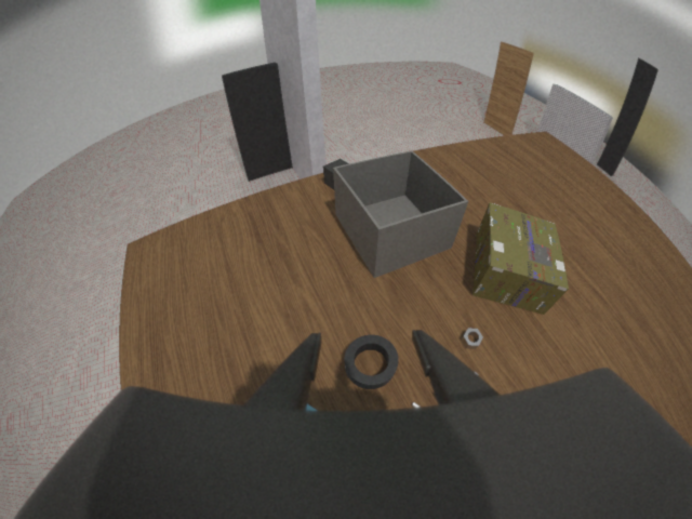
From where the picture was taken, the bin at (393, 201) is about 405 millimetres away.
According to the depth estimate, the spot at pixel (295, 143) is 1498 millimetres from the camera.
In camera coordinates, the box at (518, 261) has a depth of 262 millimetres.
